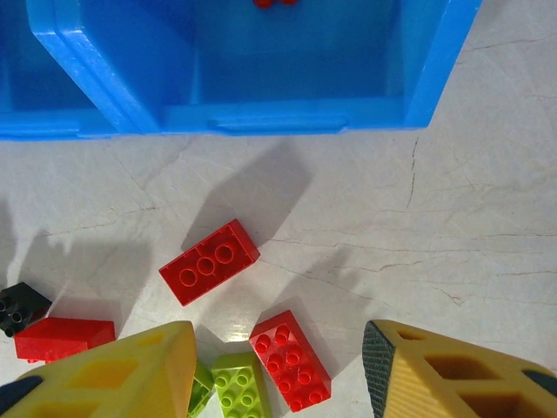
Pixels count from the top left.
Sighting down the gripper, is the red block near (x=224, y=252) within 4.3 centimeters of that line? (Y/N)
N.
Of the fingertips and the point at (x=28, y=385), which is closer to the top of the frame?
The fingertips.
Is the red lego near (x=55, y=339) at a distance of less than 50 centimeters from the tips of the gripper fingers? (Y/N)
Y.
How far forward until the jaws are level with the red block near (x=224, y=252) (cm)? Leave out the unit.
12.9
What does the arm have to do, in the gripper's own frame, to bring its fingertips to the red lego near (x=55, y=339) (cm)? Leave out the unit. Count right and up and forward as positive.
-16.7, -12.7, 11.7
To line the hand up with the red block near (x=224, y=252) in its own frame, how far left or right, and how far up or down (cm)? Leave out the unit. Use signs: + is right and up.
-3.6, -5.7
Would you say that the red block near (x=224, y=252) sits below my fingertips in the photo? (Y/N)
N.
